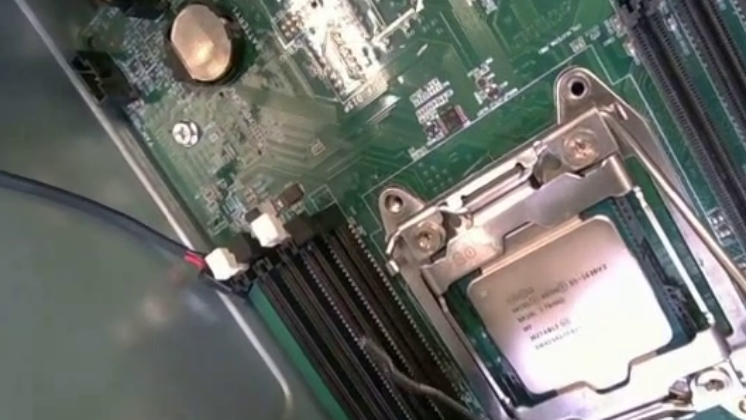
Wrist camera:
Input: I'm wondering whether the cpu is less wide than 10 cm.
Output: Yes.
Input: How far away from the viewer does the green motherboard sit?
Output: 15 cm.
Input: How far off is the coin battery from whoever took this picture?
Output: 16 cm.
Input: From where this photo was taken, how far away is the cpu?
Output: 14 cm.
